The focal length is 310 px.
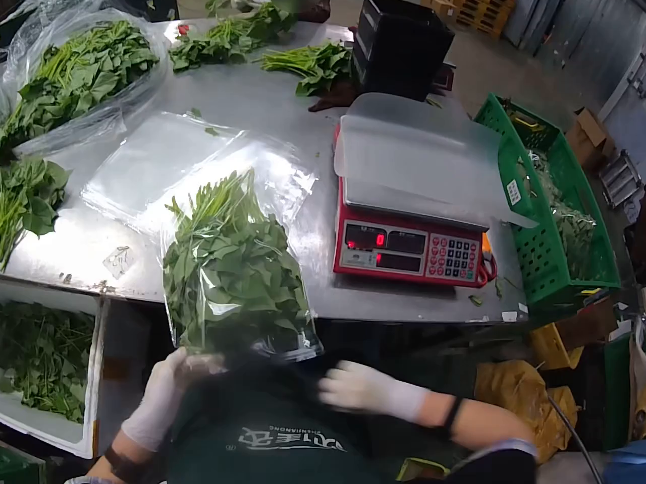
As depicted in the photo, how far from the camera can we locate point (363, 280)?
555 millimetres

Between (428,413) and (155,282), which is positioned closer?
(428,413)

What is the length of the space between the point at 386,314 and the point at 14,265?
771 millimetres

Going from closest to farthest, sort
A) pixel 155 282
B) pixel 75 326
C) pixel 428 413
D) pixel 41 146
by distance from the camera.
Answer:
pixel 428 413 → pixel 155 282 → pixel 41 146 → pixel 75 326

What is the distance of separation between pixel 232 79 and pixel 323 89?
10.14 inches

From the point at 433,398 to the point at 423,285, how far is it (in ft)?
0.726

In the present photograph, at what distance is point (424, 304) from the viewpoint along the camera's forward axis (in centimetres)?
56.0

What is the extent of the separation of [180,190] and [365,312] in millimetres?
409

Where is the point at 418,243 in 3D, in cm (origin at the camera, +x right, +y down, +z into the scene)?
(17.3, 0.2, 54.0)

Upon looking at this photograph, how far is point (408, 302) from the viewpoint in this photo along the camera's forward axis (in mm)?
553

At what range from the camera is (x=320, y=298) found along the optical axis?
1.708 feet

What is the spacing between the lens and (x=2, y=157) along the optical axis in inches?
19.76

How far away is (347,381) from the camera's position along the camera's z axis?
1.436ft

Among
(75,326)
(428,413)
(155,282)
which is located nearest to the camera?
(428,413)

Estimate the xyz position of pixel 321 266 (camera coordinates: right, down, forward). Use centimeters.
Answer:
(-0.3, 4.3, 55.7)

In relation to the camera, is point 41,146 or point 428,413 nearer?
point 428,413

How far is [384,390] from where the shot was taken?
1.420 ft

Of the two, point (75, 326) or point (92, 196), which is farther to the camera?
point (75, 326)

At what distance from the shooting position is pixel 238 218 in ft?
1.583

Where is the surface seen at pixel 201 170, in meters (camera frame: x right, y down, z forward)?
(-0.241, -0.148, 0.583)

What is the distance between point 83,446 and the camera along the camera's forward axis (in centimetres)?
42.7

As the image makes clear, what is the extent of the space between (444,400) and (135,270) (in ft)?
1.856

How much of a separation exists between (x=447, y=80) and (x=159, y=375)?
1103mm
